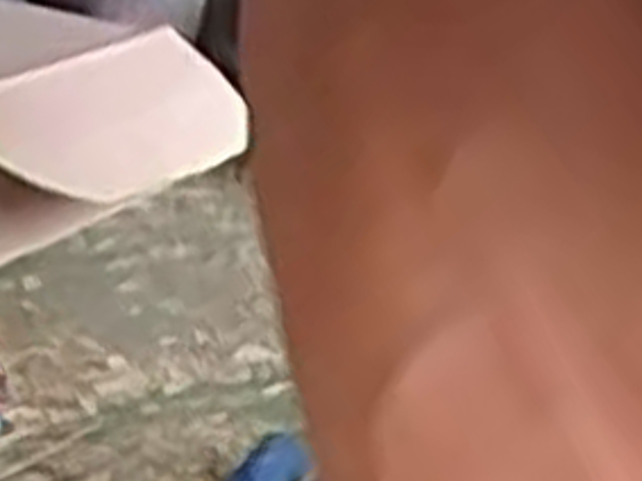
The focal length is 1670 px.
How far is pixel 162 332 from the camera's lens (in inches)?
35.98

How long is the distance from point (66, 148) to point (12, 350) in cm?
11.9

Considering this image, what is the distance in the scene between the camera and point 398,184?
0.252 meters

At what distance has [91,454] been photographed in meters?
0.760

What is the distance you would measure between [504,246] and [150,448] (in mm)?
556

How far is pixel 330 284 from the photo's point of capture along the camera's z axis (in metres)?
0.257

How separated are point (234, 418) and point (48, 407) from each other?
9.7cm

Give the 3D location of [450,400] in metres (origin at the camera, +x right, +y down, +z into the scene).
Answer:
(0.018, 0.023, 0.238)

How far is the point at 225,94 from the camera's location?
102.6 centimetres

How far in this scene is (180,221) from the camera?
1.067 metres

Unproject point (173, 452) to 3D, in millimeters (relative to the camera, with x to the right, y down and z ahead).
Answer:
(-69, 100, 780)

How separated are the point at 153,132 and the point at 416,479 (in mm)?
756

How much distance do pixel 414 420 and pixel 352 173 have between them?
4.3cm

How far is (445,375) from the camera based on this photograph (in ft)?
0.784

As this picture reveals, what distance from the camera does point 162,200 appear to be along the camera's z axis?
1043 mm

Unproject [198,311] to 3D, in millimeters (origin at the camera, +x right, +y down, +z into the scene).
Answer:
(-68, 40, 924)

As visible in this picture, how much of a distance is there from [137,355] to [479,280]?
664 millimetres

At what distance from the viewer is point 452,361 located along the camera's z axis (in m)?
0.239
